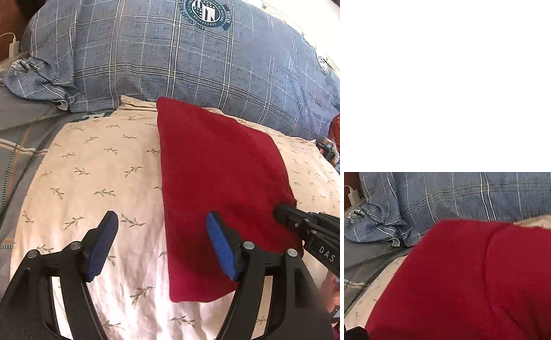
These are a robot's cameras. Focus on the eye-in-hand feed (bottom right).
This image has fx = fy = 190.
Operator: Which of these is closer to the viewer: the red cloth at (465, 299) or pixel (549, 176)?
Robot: The red cloth at (465, 299).
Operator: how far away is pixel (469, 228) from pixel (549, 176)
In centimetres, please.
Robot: 23.7 cm.
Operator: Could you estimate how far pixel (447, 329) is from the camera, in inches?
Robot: 5.0 in.
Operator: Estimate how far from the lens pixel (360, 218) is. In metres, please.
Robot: 0.553 m.
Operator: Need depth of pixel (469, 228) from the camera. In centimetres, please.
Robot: 21.5 cm.
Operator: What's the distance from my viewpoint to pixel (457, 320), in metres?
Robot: 0.129 m.
